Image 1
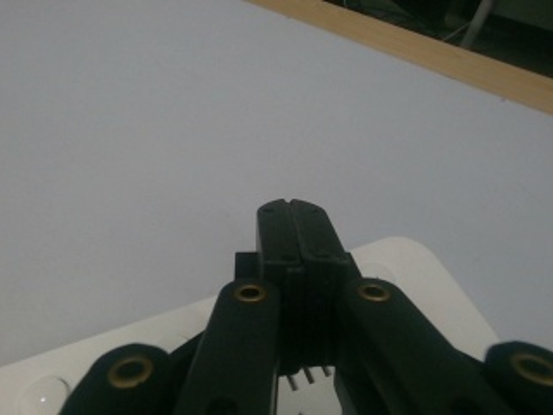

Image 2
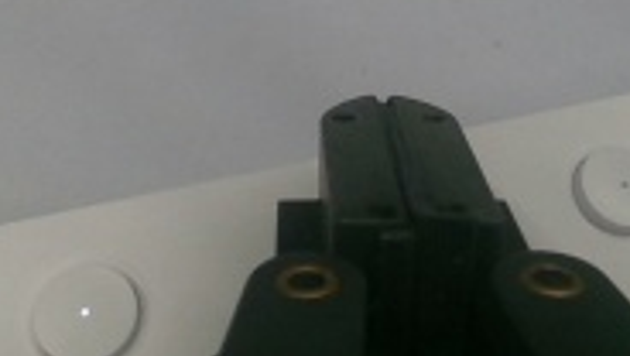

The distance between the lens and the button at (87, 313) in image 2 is 10.4 cm.
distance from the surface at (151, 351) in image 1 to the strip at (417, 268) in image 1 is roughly 13.3 cm
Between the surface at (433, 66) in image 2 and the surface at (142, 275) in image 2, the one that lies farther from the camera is the surface at (433, 66) in image 2.
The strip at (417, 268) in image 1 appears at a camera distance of 16.3 cm.
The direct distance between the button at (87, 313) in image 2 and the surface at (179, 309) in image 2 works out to 1.3 cm.
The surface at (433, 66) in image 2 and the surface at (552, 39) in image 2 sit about 3.1 cm from each other.
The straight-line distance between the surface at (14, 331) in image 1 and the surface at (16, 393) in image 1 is 5.1 cm.
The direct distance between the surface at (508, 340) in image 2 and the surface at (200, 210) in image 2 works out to 6.0 cm.
